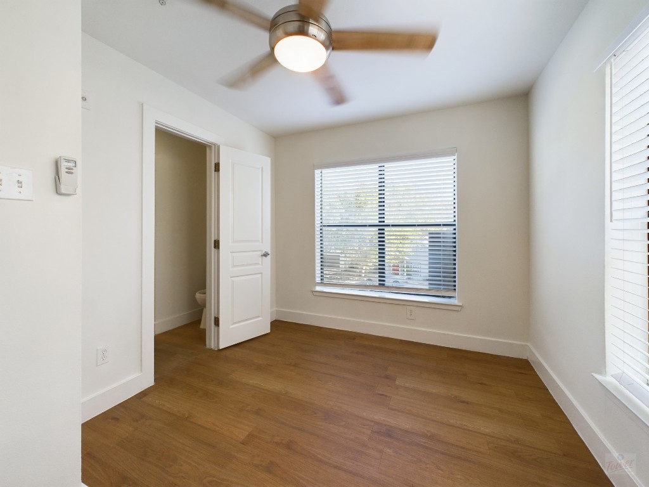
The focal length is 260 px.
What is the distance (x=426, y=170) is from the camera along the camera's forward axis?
117 inches

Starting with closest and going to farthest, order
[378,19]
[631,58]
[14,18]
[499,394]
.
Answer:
[14,18] → [631,58] → [378,19] → [499,394]

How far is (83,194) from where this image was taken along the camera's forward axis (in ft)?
5.66

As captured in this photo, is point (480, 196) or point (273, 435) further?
point (480, 196)

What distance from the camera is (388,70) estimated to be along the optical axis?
2.16 meters

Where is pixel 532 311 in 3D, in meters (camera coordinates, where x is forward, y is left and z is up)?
(2.46, -1.94, -0.63)

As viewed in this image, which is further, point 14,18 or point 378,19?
point 378,19

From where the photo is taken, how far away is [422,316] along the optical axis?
9.73ft

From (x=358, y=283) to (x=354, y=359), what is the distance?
99 cm

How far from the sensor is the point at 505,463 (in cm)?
139

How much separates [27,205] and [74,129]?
15.5 inches

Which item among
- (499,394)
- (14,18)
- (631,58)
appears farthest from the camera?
(499,394)

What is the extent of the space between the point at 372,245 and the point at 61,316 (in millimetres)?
2749

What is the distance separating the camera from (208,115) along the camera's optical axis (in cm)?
271

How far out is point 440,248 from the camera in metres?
2.91

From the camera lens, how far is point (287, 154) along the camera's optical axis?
145 inches

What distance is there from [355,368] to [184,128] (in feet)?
8.85

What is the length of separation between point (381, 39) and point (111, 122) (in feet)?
6.24

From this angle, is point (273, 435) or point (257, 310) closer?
point (273, 435)

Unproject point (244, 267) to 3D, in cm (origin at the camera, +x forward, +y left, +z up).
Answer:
(299, 90, -27)

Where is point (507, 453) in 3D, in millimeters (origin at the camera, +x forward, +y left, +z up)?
(1448, -1002, -1152)

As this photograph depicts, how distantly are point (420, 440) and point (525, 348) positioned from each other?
5.61 feet

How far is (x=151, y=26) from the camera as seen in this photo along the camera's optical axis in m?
1.72
